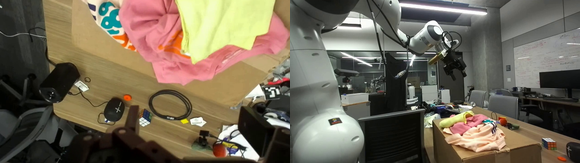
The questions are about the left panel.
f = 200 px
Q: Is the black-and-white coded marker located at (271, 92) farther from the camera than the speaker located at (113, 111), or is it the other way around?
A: speaker
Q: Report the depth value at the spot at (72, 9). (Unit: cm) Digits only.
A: 44.4
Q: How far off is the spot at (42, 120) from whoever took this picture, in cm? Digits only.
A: 167.9
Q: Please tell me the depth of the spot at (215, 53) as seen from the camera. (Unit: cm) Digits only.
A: 41.1
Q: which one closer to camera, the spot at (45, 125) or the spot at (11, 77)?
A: spot at (45, 125)
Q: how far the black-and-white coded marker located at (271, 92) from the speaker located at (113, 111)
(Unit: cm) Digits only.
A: 69.8
